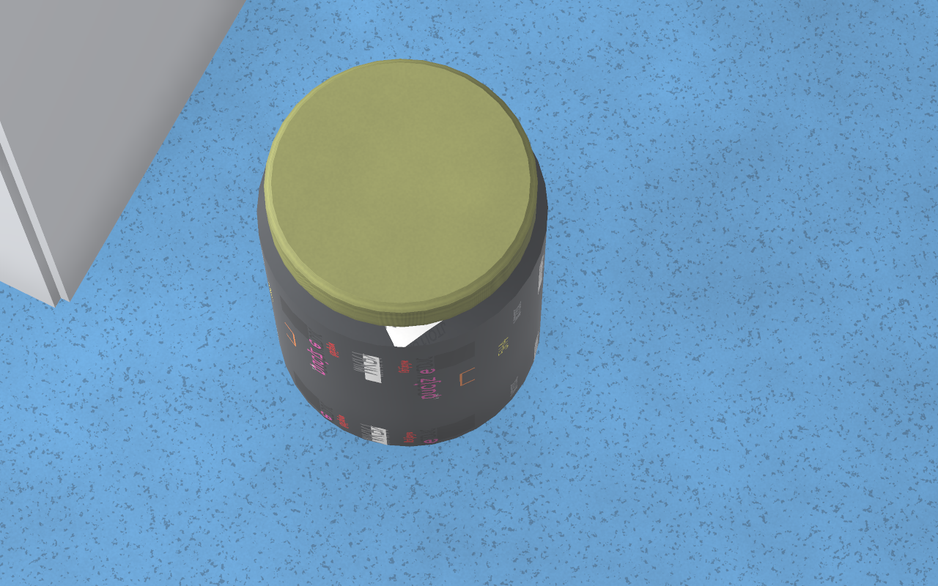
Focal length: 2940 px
- need distance the jar at [404, 250] to the point at [741, 6]
Answer in centimeters. Round it. Spell it out.
- Twenty centimetres
- distance from the point at [189, 23] to the point at [495, 211]? Answer in centimeters. Round it. Spell it out.
- Fifteen centimetres
- Tell me the distance from the camera to the point at [189, 23]. Answer in centimeters. Round it. Spell it out.
- Eighty-six centimetres
- Guess how far the jar at [404, 250] is from the lens. Answer in centimeters. Round it. Spell it out.
- Seventy-six centimetres
- Tell me if the point at [253, 231] is nearer to the camera than 200 centimetres. Answer yes or no.
- Yes
